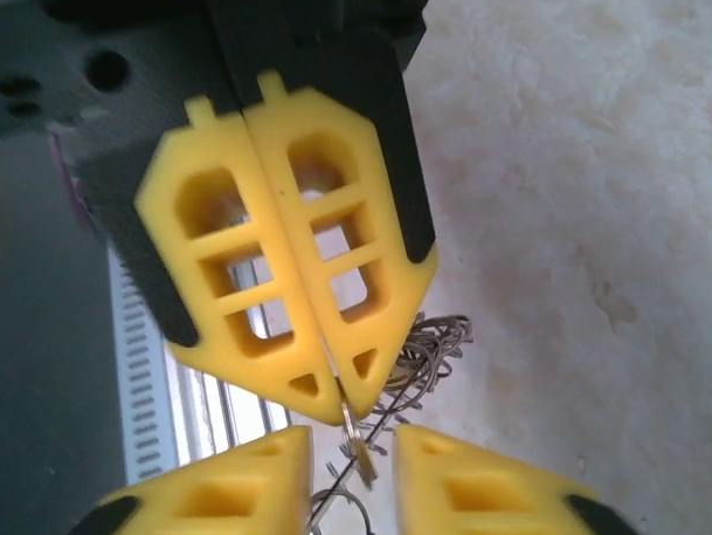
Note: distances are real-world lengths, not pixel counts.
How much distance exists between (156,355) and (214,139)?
0.36 meters

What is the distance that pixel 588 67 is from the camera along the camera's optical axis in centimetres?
48.0

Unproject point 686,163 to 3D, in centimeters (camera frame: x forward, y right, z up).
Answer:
(42.5, 30.6, 9.6)

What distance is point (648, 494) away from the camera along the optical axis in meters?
0.32

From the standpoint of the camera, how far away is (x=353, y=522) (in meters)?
0.32

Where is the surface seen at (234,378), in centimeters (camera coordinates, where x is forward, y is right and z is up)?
(8.1, -2.2, -2.0)

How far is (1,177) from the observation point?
46.8 cm

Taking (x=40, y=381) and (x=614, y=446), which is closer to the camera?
(x=614, y=446)

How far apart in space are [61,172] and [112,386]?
0.24m

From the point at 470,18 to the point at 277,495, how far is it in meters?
0.57

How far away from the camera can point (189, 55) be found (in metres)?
0.07

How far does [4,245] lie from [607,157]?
581 millimetres

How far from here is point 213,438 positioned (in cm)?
35.2

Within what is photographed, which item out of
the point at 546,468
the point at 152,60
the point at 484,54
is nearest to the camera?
the point at 152,60

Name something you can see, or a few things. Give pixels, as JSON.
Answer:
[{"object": "metal strip", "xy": [353, 434]}]

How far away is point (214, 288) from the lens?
7.6cm

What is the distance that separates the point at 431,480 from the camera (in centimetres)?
6.8

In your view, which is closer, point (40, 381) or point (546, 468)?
point (546, 468)
